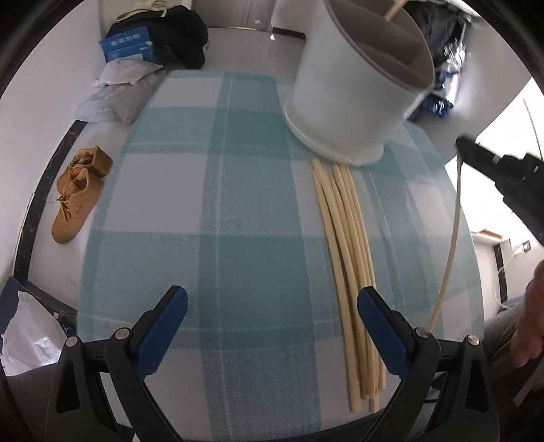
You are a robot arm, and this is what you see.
Relative to the camera, pixel (129, 221) sits at a depth of five inches.
The picture puts pixel (202, 394) at a depth of four inches.
The estimated depth of the checked tablecloth seen at (218, 210) from the camera is six inches.
Relative to the camera, the white utensil holder seen at (354, 91) sits at a depth of four inches.
Seen from the camera, pixel (318, 103) lies at a depth of six inches.
In camera coordinates, the grey bag seen at (115, 98) has a depth of twenty-two inches.
